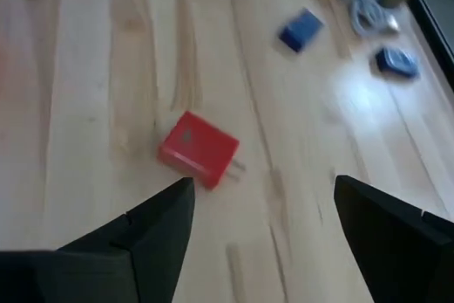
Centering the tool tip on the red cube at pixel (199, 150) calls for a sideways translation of 5.1 cm left.
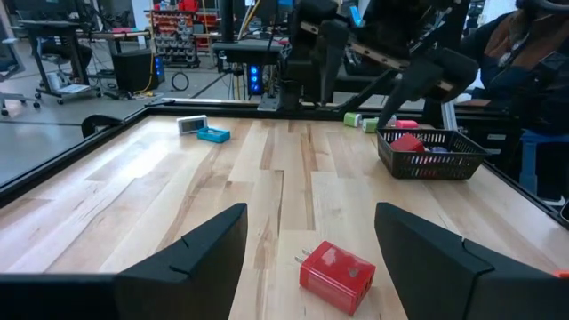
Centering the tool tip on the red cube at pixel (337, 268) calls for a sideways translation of 3.4 cm right.
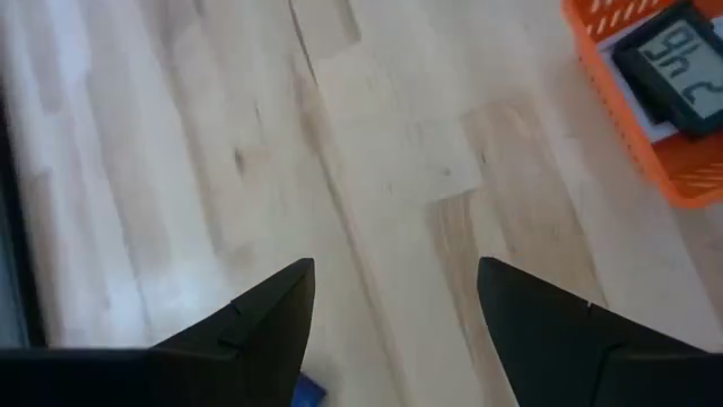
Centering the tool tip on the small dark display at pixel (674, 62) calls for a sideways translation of 14.0 cm right.
